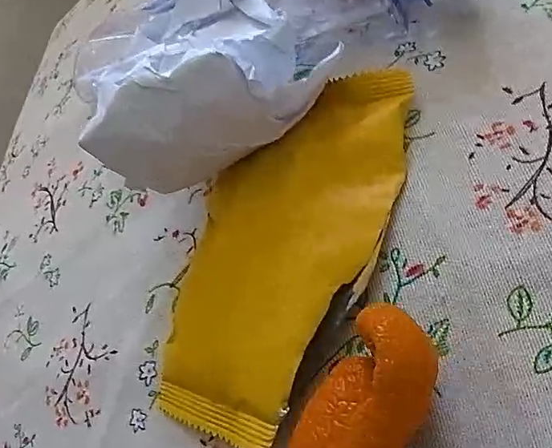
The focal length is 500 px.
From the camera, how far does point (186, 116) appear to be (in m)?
0.138

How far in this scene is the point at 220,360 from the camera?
0.144 metres

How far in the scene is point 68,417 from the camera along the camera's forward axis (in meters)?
0.193

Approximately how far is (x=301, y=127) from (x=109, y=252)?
10.6 cm

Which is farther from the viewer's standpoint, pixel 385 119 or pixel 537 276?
pixel 385 119

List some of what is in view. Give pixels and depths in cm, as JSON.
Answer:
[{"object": "orange peel", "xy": [355, 414], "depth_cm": 9.9}, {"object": "yellow wrapper", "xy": [288, 269], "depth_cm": 14.5}]

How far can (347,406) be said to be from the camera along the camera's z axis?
101 mm

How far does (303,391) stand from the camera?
0.454 ft

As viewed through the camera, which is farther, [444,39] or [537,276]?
[444,39]

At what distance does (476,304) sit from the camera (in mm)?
123

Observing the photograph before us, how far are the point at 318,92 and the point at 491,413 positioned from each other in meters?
0.109

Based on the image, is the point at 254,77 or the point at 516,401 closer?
the point at 516,401

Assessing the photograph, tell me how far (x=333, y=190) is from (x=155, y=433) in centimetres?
10.5

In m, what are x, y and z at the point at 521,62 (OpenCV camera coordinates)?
(0.080, -0.060, 0.150)

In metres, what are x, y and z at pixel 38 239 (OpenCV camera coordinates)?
(-0.134, 0.002, 0.259)

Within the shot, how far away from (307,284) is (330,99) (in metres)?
0.069

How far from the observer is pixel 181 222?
19.7 cm

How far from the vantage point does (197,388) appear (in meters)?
0.150
